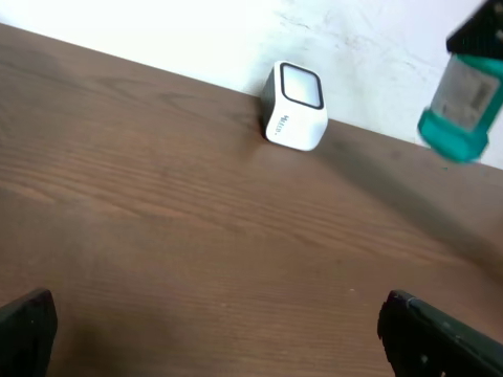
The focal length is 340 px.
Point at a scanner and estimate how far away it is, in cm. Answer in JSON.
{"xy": [294, 105], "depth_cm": 48.2}
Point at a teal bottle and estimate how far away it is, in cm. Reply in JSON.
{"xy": [466, 100], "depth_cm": 32.6}
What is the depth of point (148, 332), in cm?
24.4
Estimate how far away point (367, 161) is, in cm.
58.9
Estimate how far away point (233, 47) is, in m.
0.568
